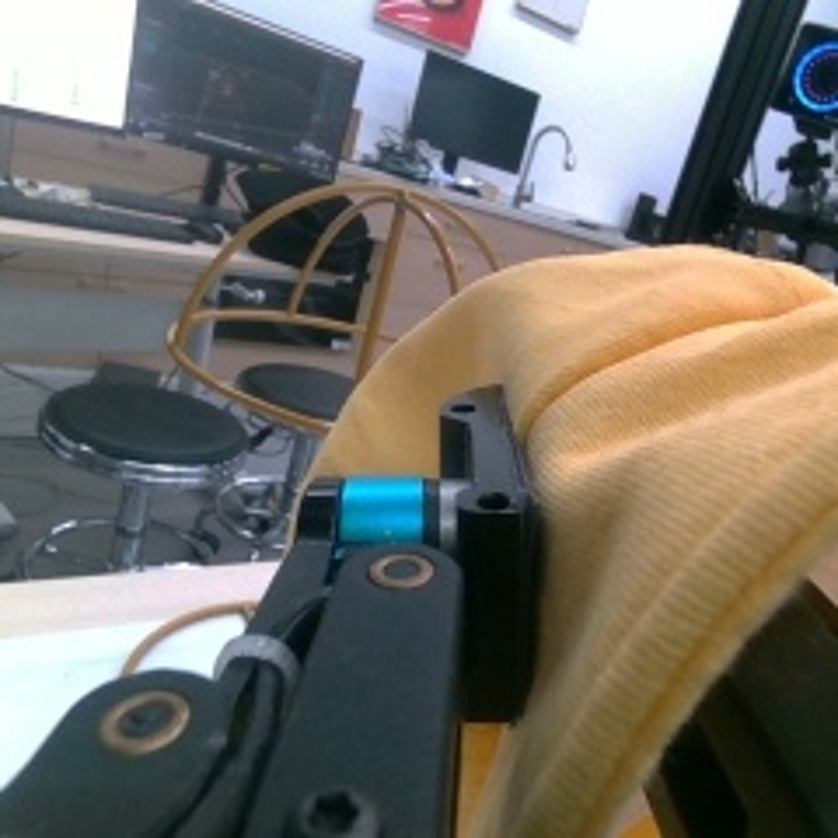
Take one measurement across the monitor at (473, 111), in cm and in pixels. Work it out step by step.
Physical span ~ 42.7 cm
Opposite edges: (457, 168), (485, 70)
Apparent span = sqrt((485 - 457)**2 + (168 - 70)**2) = 102 px
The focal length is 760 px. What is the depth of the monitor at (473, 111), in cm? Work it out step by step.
Depth = focal length * physical span / apparent span = 760 * 42.7 / 102 = 318.2 cm
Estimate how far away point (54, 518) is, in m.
1.595
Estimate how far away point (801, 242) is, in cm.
128.8
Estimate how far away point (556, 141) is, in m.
3.736
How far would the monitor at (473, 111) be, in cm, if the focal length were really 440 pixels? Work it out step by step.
Depth = focal length * physical span / apparent span = 440 * 42.7 / 102 = 184.2 cm
